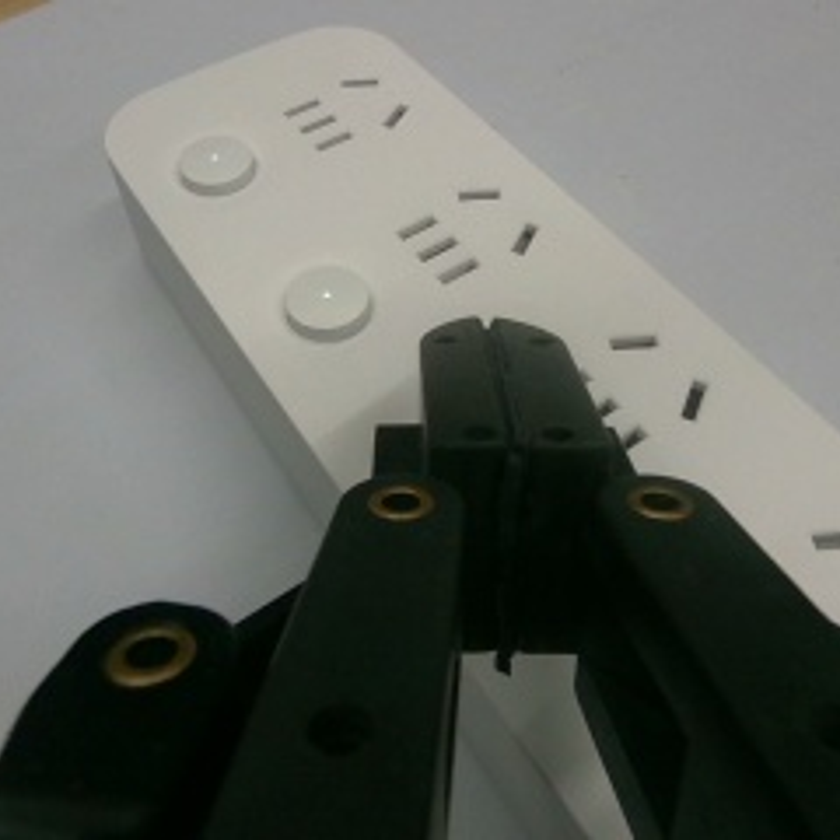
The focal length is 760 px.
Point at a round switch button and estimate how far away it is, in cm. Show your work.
Position in the image: (215, 166)
Edge pixels: (180, 166), (253, 166)
Size in pixels = 253 - 180 = 73 px
True size ≈ 1.4 cm
Distance from the camera = focal length × true size / size in pixels = 760 × 1.4 / 73 = 14.6 cm
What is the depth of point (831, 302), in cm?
17.2
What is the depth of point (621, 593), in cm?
7.0
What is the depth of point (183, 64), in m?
0.219
